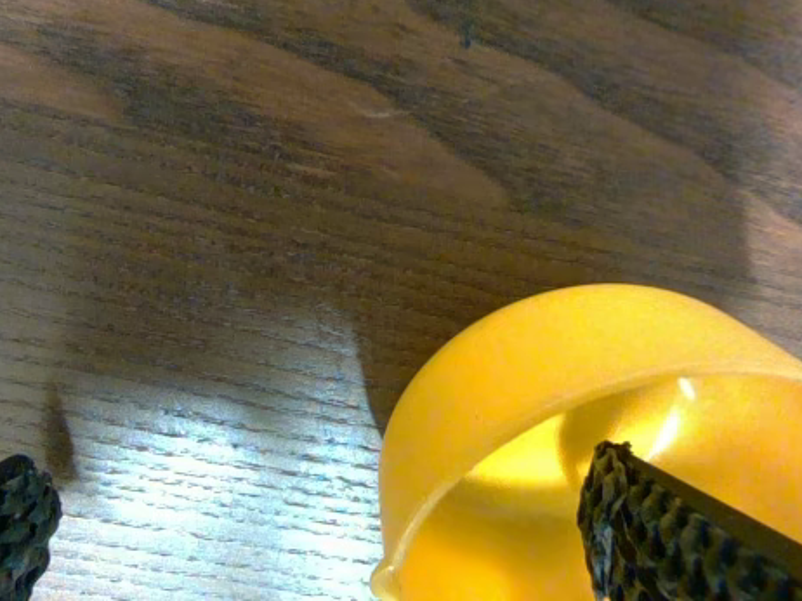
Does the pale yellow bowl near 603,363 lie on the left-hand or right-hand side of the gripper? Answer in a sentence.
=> To center on the pale yellow bowl near 603,363, the arm must translate right.
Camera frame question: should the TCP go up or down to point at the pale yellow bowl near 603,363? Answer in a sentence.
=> To aim directly at the pale yellow bowl near 603,363, the end effector must shift, in its own camera frame, up.
